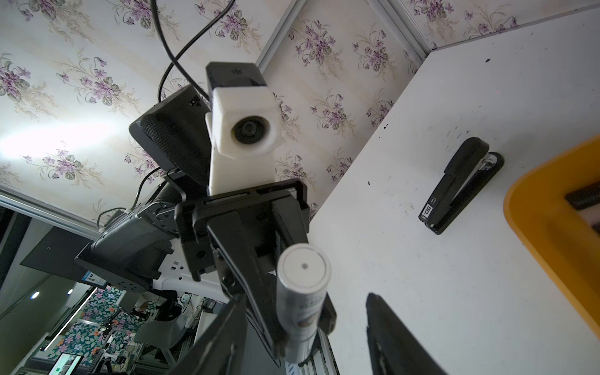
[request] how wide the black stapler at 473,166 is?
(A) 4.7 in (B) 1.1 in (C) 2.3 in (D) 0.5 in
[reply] (C) 2.3 in
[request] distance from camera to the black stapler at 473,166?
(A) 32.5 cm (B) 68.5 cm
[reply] (A) 32.5 cm
